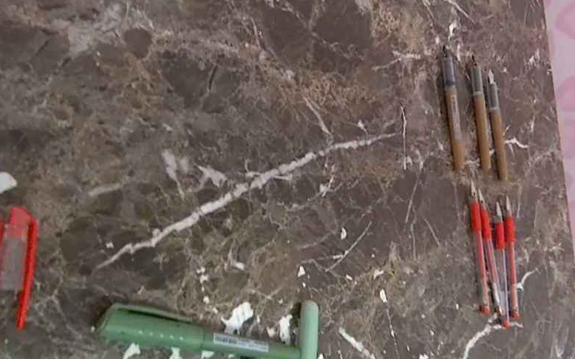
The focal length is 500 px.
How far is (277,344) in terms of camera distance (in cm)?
32.8

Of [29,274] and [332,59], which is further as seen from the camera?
[332,59]

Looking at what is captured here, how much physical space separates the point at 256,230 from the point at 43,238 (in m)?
0.128

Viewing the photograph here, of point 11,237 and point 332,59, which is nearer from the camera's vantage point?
point 11,237

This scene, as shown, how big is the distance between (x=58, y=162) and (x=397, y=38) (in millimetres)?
323

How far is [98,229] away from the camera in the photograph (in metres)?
0.272

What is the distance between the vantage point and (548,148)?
2.277ft

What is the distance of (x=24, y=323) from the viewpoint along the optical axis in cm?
24.6

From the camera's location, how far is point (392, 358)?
1.355 feet

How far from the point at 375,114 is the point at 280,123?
11.0 centimetres

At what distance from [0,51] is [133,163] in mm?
77

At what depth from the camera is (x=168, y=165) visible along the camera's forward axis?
0.302 m

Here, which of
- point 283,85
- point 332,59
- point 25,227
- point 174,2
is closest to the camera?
point 25,227

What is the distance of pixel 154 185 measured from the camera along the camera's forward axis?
29.5cm

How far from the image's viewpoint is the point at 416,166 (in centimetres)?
46.8

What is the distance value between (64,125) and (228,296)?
13.1cm

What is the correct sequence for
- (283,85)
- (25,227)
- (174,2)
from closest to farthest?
(25,227)
(174,2)
(283,85)

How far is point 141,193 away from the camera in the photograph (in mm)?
289

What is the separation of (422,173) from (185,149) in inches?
9.96

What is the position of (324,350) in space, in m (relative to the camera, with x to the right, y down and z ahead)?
(0.028, 0.119, 0.364)

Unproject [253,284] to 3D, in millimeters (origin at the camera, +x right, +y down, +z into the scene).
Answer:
(-21, 65, 331)

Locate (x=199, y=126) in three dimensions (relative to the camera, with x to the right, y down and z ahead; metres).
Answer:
(-0.053, -0.030, 0.318)
